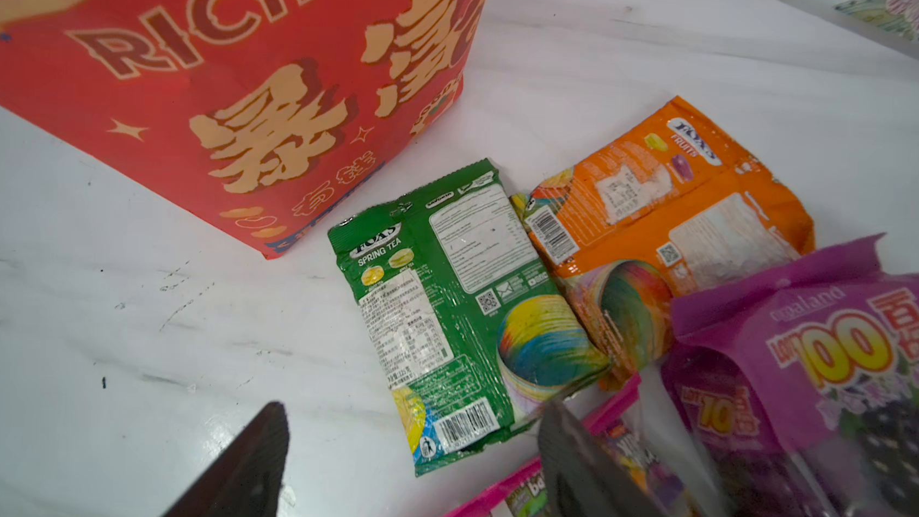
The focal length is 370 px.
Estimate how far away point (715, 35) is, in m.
0.312
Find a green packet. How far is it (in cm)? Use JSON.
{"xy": [483, 345], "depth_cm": 22.4}
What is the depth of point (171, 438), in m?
0.248
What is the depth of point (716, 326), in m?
0.204
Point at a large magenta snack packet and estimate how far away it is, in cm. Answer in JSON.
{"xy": [806, 368], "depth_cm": 18.2}
